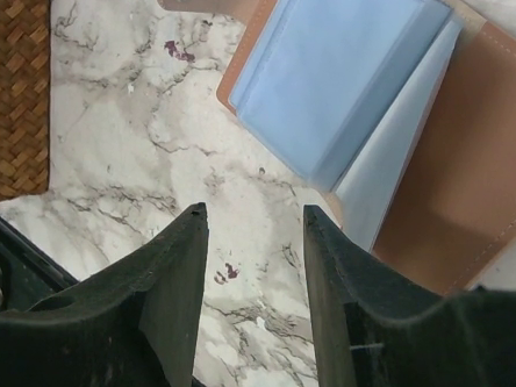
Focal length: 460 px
Please report the distance between the fingertips and the card holder at [515, 133]. I need it in inches. Roughly is fine. Digits only.
3
